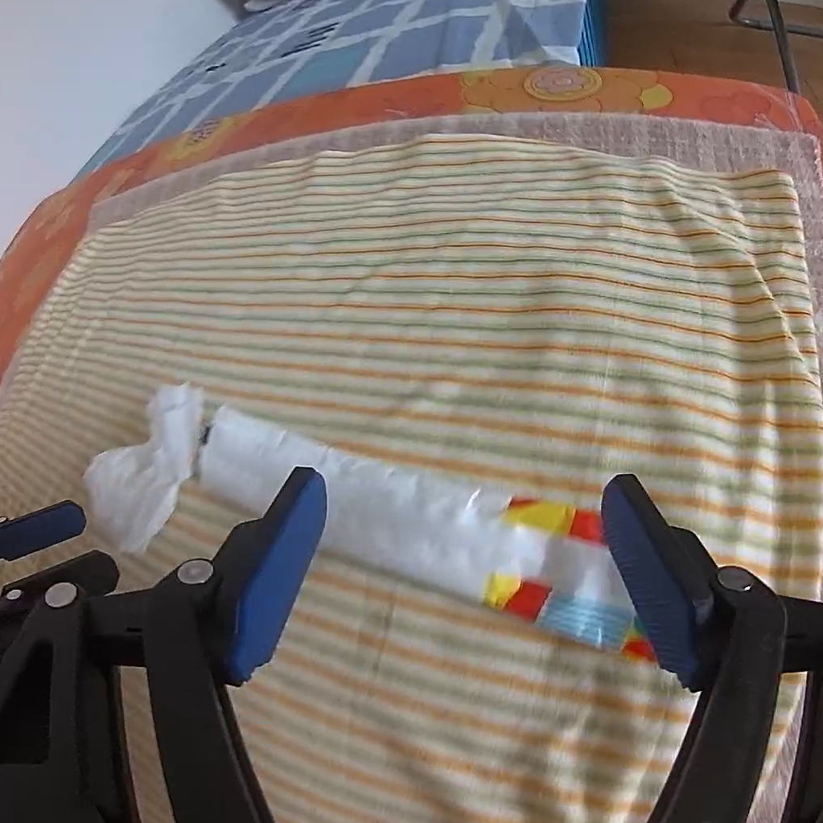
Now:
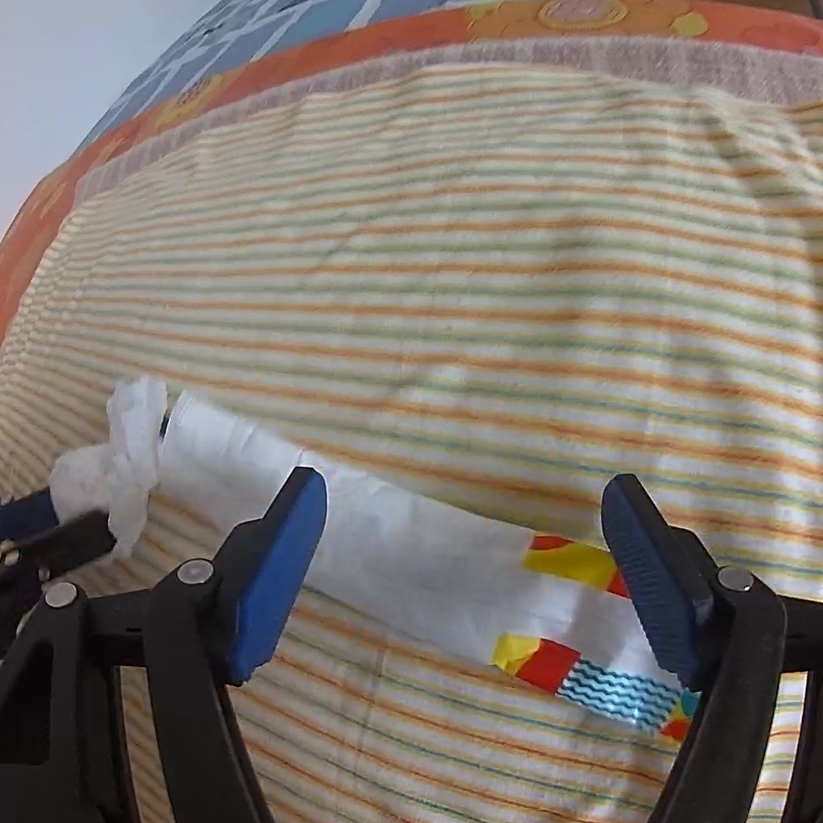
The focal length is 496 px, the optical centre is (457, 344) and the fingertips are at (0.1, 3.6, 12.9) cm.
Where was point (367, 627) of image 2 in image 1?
[379, 585]
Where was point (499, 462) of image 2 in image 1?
[484, 454]
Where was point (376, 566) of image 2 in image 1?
[390, 532]
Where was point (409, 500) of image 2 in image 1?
[415, 479]
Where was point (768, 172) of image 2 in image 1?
[704, 233]
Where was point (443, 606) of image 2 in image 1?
[444, 557]
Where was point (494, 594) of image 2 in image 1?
[483, 545]
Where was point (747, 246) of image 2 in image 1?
[682, 293]
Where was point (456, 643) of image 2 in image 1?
[455, 585]
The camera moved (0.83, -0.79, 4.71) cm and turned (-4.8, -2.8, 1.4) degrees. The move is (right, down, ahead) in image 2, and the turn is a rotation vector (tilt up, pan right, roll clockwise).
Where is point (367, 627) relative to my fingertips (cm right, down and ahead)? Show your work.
In image 1: (379, 585)
Lens distortion: too large to triangulate
Estimated depth ≈ 12.7 cm
Right of the camera ≈ -2.6 cm
Down from the camera ≈ 8.3 cm
Offset = (right, down, depth) − fingertips = (-2.6, 8.3, 12.7) − (0.1, 3.6, 12.9) = (-2.7, 4.7, -0.2) cm
Is that point where the fingertips would close? no
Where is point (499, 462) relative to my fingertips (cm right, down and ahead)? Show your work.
In image 1: (484, 454)
Lens distortion: small
Without the rotation = (484, 454) rotated by (4.8, 2.8, -1.4) degrees = (510, 410)
Parallax in y = 410 − 462 = -52 px
Pixels from centre = 410 − 344 = 66 px
Depth = (focal length × move down − pixels from centre × move ahead) / parallax = (496 × (-0.79) − 66 × 4.71) / (-52) = (-391.84 − 310.86) / (-52) = -702.7 / (-52) = 13.5 cm
Right of the camera = (x − centre x) × depth / focal length = (499 − 457) × 13.5 / 496 = 1.1 cm
Down from the camera = (y − centre y) × depth / focal length = (462 − 344) × 13.5 / 496 = 3.2 cm
Offset = (right, down, depth) − fingertips = (1.1, 3.2, 13.5) − (0.1, 3.6, 12.9) = (1.0, -0.4, 0.6) cm
Is that point where the fingertips would close? maybe
